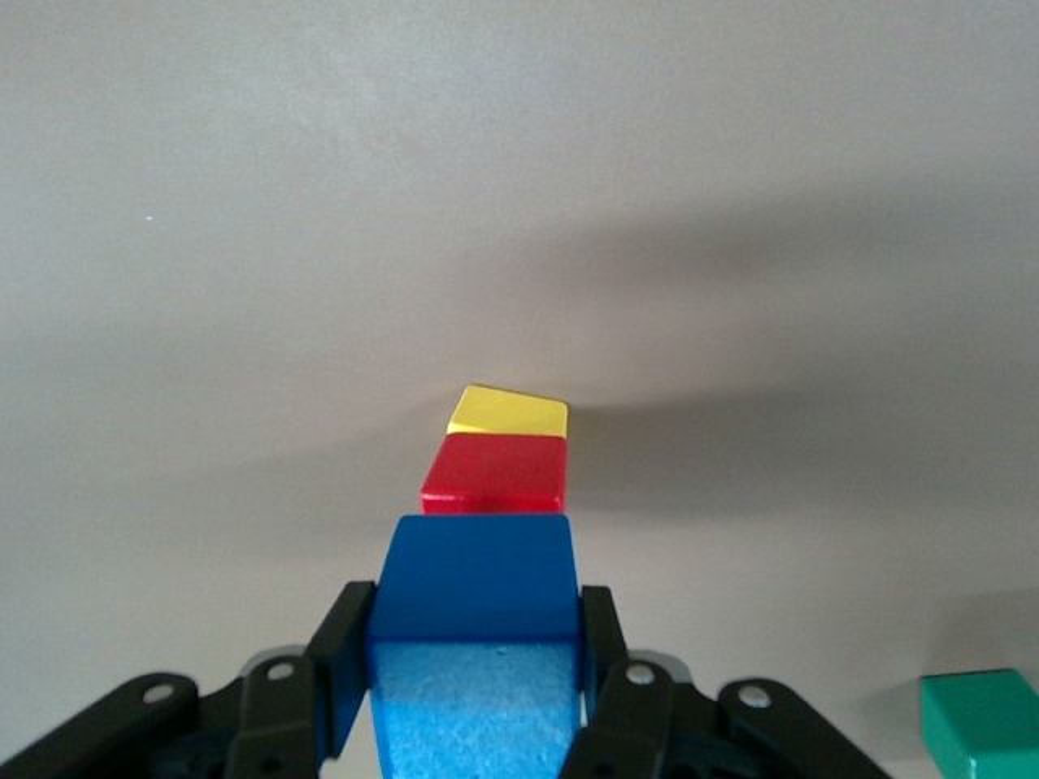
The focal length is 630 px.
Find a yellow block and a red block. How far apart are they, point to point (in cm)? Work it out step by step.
Yellow block: at (508, 413), depth ≈ 27.2 cm
Red block: at (495, 474), depth ≈ 22.3 cm
Difference across the image ≈ 2.0 cm
Depth difference = 27.2 − 22.3 = 4.9 cm
Total distance = √(difference across the image² + depth difference²) = √(2.0² + 4.9²) = 5.3 cm
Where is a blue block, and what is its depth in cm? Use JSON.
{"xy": [478, 641], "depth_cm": 13.4}
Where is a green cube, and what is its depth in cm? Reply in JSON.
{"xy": [981, 731], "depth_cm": 30.8}
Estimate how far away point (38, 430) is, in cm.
33.1
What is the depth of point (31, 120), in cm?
27.3
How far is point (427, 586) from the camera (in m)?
0.151
